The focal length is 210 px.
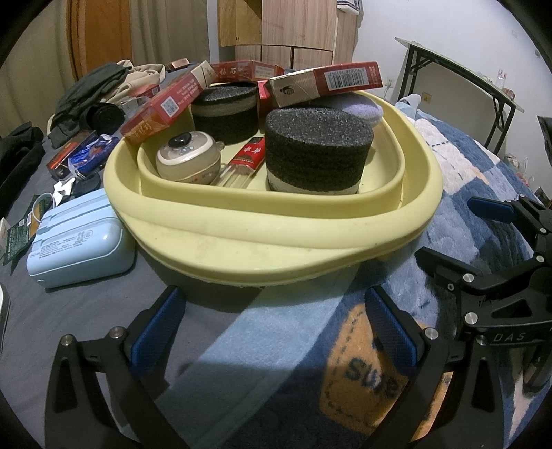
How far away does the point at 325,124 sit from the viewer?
0.358ft

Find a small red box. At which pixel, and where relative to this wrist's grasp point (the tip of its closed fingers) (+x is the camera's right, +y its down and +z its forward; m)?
(249, 153), offset (-0.020, -0.090, 0.024)

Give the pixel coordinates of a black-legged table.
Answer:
[459,69]

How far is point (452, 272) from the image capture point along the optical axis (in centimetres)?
8.5

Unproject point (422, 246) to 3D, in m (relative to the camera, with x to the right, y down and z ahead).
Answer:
(0.100, 0.014, 0.120)

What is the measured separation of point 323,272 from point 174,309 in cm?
7.1

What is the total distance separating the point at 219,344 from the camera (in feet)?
0.279

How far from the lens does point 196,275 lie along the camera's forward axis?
7.5 centimetres

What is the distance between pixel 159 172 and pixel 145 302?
0.271 feet

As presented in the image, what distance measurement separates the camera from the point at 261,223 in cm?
7.6

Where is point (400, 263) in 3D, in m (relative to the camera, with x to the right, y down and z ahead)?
(0.074, 0.022, 0.110)

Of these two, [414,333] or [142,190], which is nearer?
[414,333]

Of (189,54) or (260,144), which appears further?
(189,54)

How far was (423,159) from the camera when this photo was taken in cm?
11.5

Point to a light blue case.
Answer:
(80,237)

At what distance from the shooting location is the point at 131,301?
0.098 m

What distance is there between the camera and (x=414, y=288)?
10.2cm

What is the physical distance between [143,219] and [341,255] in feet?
0.273

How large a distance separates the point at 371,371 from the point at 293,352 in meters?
0.040

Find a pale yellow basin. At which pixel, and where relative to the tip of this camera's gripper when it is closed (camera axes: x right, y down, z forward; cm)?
(276,237), offset (0.0, -3.1, -5.6)

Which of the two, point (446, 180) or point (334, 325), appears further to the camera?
point (446, 180)
